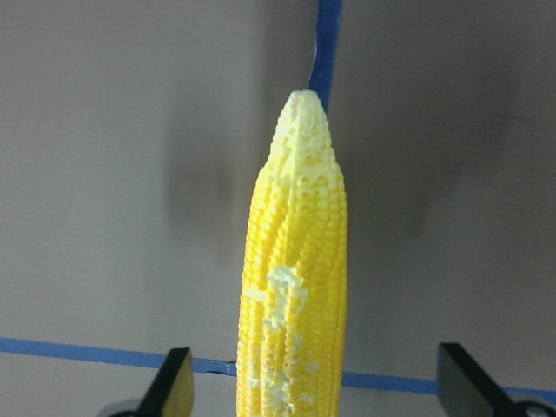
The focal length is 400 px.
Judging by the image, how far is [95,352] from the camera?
0.232 meters

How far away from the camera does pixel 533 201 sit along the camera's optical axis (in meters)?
0.199

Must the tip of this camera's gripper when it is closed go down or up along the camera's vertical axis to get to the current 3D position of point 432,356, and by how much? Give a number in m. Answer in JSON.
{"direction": "down", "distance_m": 0.025}

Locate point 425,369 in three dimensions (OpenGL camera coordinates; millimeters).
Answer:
(83, -91, -230)

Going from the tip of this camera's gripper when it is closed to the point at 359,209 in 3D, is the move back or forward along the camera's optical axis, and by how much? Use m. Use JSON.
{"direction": "forward", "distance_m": 0.042}

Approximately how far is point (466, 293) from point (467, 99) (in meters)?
0.101

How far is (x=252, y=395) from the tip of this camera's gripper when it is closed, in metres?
0.046

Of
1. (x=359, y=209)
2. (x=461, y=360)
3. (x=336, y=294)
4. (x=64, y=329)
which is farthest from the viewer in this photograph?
(x=64, y=329)

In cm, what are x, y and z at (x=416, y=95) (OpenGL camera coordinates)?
(6.3, 5.3, -18.5)

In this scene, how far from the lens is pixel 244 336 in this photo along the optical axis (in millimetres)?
184

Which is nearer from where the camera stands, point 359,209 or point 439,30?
point 439,30

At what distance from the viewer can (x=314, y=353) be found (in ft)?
0.574

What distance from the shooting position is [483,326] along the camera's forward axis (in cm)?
22.1

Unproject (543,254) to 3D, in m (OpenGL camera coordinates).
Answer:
(0.136, -0.023, -0.208)

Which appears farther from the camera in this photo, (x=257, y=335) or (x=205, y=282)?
(x=205, y=282)

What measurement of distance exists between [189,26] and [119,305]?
0.149 metres

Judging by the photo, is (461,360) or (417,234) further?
(417,234)

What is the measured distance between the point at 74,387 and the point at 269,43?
8.81 inches

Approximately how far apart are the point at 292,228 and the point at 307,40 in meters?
0.085

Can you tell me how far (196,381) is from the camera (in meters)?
0.237

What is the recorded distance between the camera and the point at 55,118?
19.2 centimetres

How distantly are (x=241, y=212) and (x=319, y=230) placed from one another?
0.056 metres

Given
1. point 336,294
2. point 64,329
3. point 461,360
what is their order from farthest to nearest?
1. point 64,329
2. point 336,294
3. point 461,360

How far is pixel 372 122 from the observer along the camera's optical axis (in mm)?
189

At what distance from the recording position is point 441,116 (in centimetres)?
18.8

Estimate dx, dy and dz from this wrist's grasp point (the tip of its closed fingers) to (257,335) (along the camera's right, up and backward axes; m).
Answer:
(-0.022, 0.002, -0.017)

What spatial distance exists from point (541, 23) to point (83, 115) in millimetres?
212
